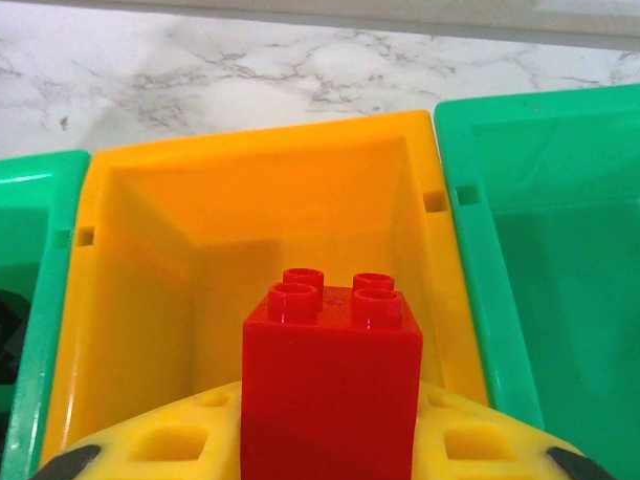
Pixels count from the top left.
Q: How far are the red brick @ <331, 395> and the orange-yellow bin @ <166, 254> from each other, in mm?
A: 130 millimetres
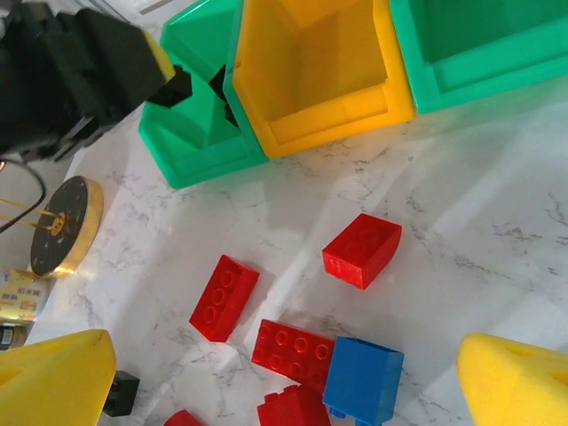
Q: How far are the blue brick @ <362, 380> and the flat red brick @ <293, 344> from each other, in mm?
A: 56 millimetres
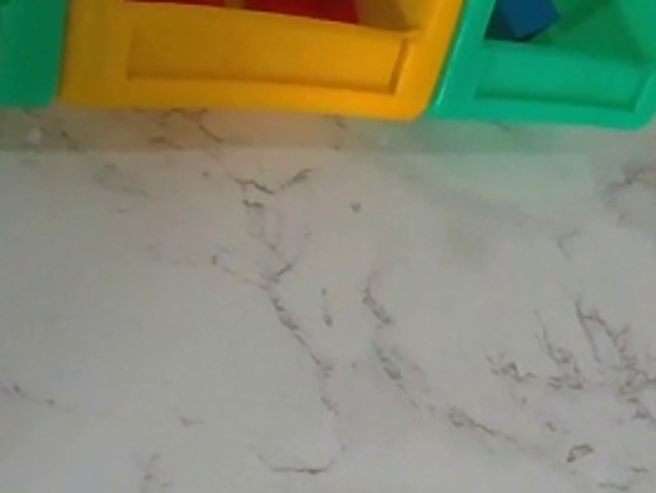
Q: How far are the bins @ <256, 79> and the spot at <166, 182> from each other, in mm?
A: 44 millimetres
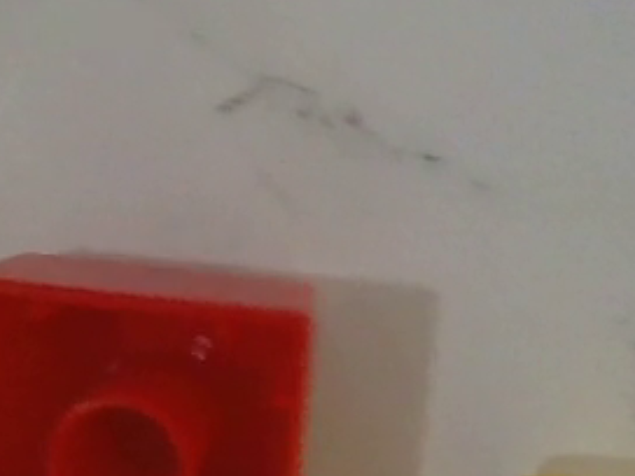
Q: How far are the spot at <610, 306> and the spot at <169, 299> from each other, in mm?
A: 47 millimetres
